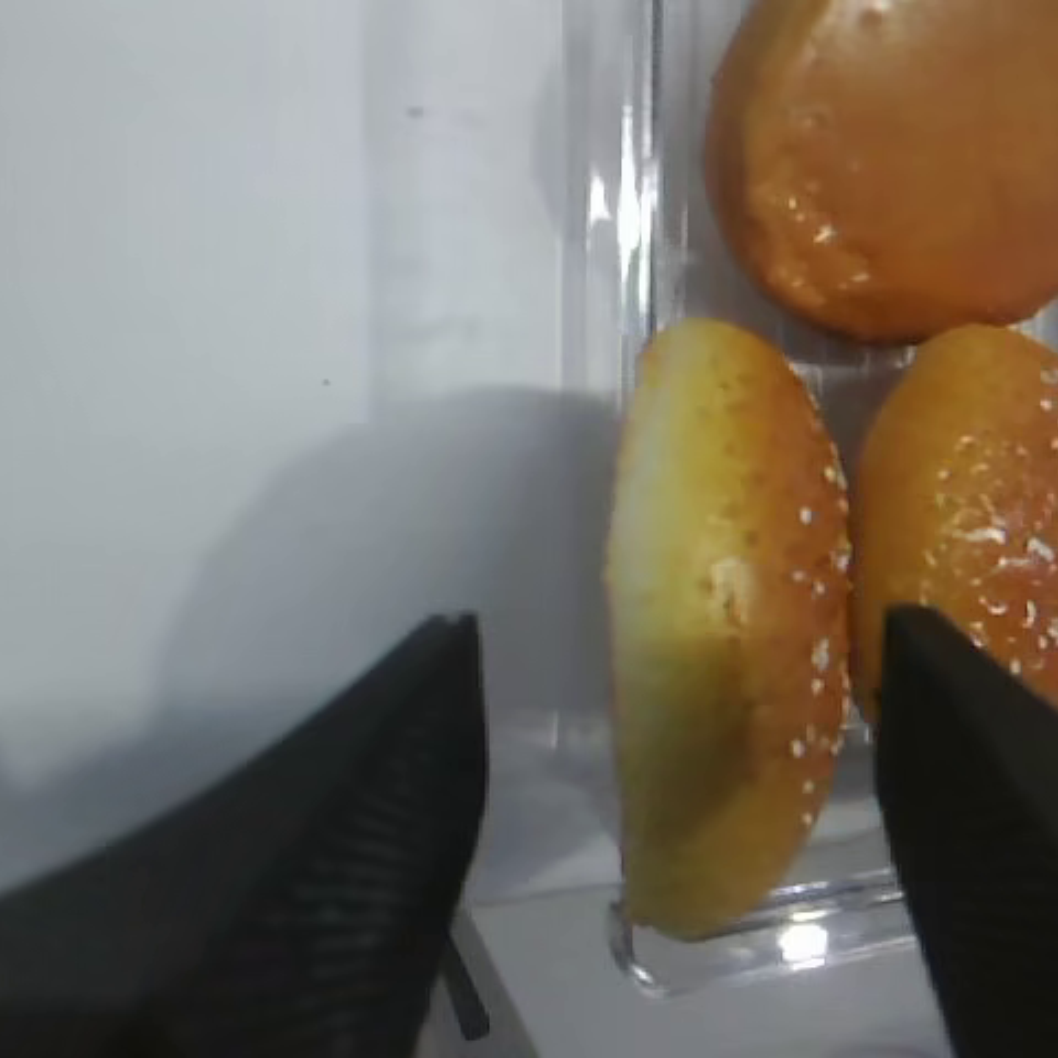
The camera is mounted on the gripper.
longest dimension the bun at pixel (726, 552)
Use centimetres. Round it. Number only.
8
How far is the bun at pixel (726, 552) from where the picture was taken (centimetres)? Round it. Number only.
13
